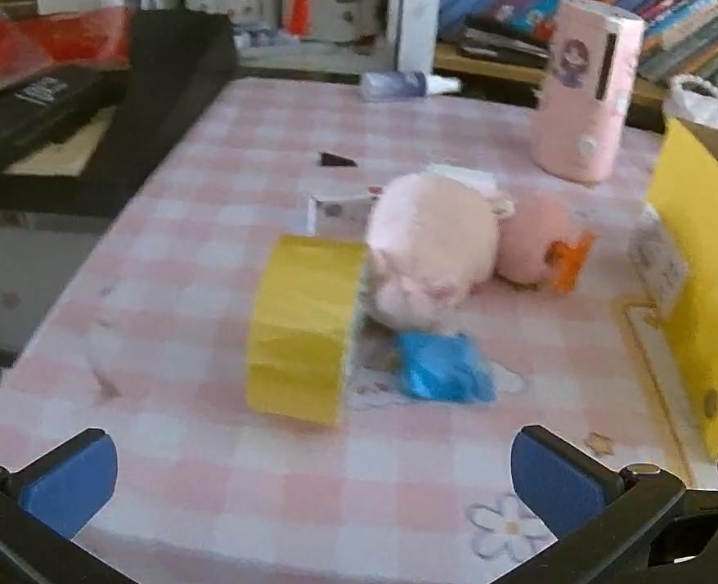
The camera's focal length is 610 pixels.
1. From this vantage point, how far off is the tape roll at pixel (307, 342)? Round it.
25cm.
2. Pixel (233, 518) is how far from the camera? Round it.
25cm.
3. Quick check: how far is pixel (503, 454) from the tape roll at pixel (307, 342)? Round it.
12cm.
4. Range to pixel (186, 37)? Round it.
63cm.
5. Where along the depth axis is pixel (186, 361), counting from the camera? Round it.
33cm.
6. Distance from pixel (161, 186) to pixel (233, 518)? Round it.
31cm.
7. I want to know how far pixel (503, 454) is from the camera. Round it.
29cm.
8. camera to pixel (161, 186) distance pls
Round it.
48cm.
